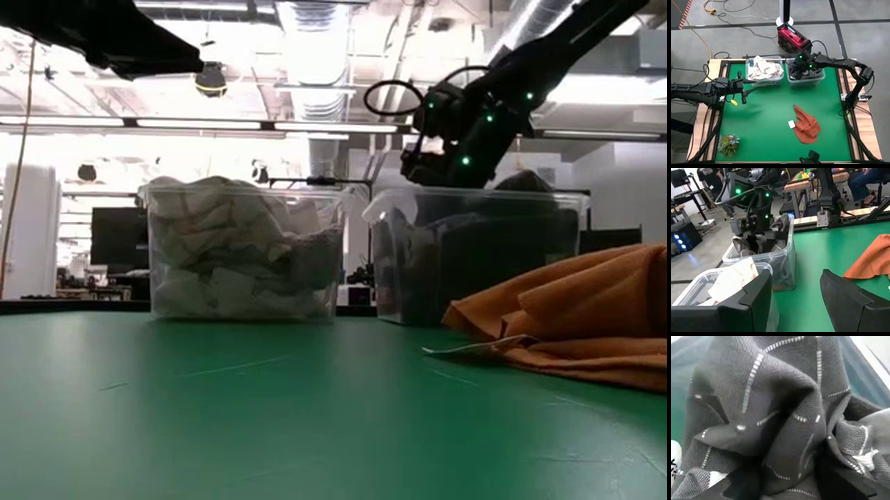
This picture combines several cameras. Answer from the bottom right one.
**Question:** up/down in my cam frame to face the grey towels at (775,416)
**Answer:** up

**Question:** Lateral shift needed to align the end effector with the grey towels at (775,416) (cm)? Positive means right.
**Answer:** -0.9

